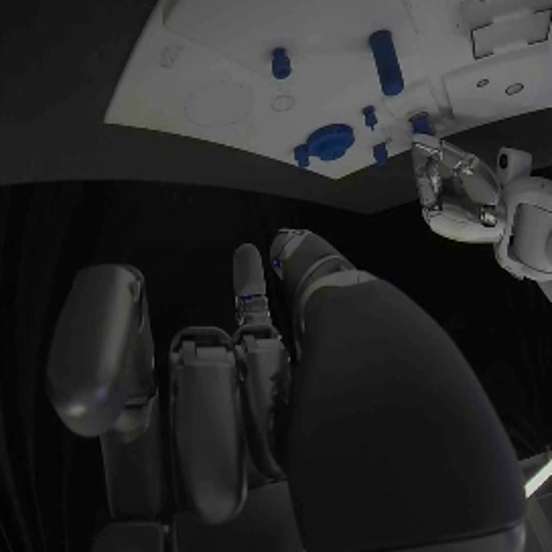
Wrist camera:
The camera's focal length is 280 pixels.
- the spot at x=136, y=78 observed depth: 17.8 cm.
- closer one (the spot at x=382, y=100, the spot at x=494, y=378): The spot at x=382, y=100.
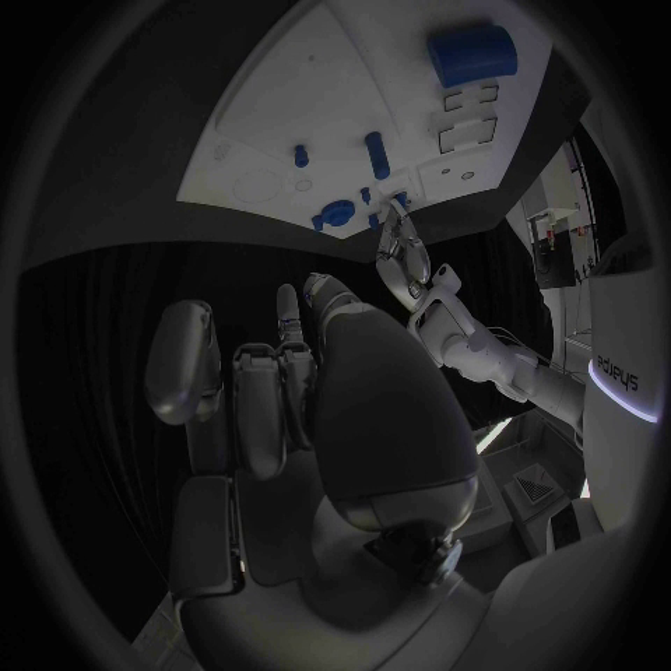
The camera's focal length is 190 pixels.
- the spot at x=415, y=188 observed depth: 25.8 cm.
- closer one (the spot at x=494, y=269, the spot at x=213, y=215): The spot at x=213, y=215.
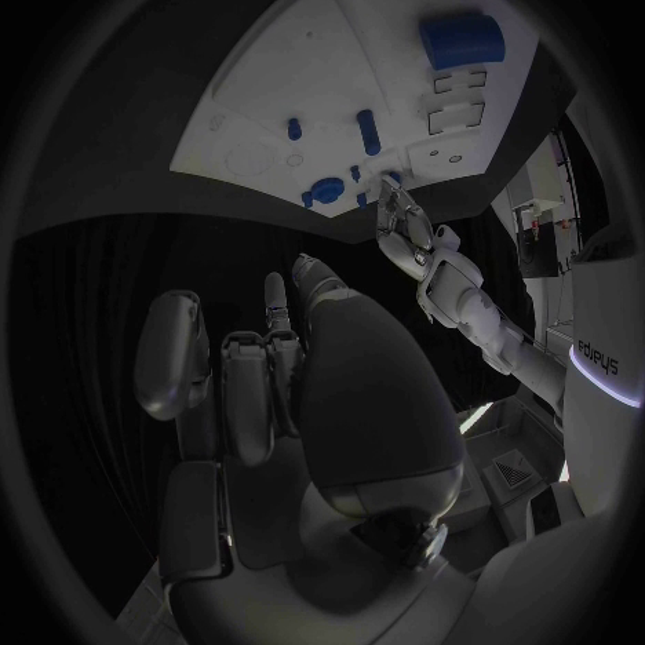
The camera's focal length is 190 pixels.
- the spot at x=285, y=200 observed depth: 33.2 cm.
- closer one (the spot at x=210, y=149, the spot at x=324, y=163): The spot at x=210, y=149.
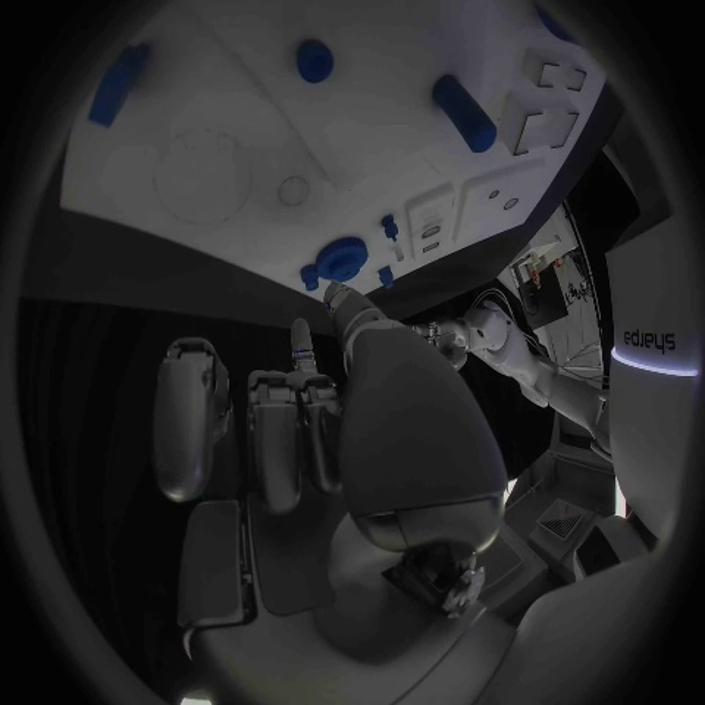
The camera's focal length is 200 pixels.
- the spot at x=503, y=253 observed depth: 35.4 cm.
- closer one (the spot at x=500, y=266, the spot at x=216, y=197): The spot at x=216, y=197.
